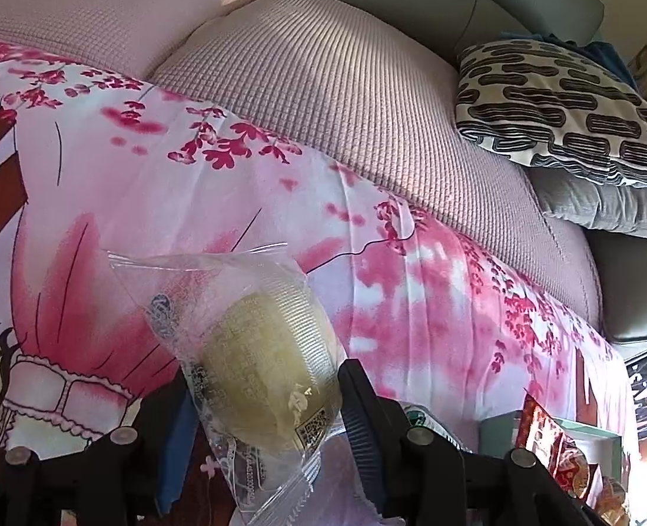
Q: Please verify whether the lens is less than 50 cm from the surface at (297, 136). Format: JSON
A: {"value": true}
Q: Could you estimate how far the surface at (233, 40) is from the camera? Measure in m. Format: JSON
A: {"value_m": 0.339}
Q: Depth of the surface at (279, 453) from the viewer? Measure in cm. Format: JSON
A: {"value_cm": 9.9}
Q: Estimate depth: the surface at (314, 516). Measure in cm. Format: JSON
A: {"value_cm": 15.0}
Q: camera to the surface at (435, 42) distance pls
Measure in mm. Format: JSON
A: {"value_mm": 665}
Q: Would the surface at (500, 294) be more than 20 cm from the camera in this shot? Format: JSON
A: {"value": true}
